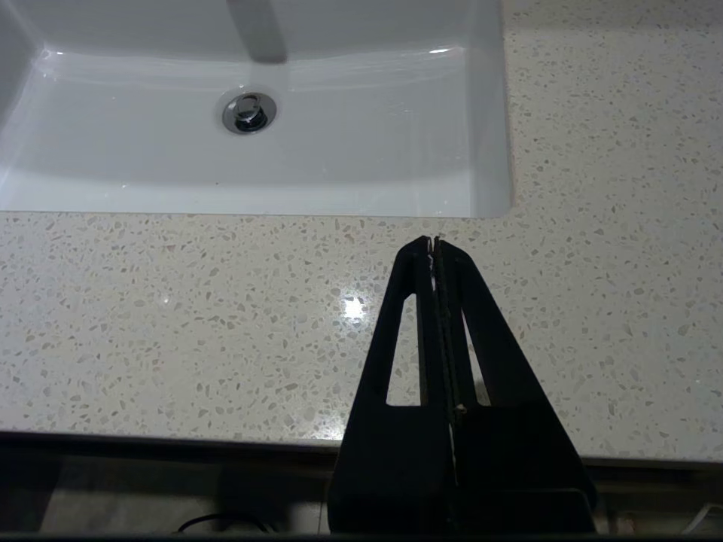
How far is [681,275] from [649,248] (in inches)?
0.76

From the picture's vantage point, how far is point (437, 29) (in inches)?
18.44

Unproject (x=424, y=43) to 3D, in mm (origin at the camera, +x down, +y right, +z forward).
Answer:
(-228, 64, 482)

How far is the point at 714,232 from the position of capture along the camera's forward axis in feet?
0.744

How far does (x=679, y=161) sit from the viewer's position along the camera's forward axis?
0.819 feet

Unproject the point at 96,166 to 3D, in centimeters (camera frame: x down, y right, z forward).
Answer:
(-9.9, -25.2, 47.9)

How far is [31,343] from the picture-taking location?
0.247 metres

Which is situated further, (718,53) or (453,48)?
(453,48)

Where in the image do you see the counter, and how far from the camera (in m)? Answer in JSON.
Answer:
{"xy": [139, 316], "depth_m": 0.246}

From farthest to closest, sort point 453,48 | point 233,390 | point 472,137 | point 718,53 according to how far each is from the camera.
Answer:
point 453,48
point 472,137
point 718,53
point 233,390

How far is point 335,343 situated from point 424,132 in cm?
28.0

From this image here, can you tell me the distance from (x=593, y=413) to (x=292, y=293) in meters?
0.145

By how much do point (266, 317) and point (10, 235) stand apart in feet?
0.543

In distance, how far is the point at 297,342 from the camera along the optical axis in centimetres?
22.5

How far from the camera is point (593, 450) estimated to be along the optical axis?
186mm

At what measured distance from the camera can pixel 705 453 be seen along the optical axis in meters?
0.180

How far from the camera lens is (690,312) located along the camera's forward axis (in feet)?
0.684

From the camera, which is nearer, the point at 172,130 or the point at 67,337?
the point at 67,337
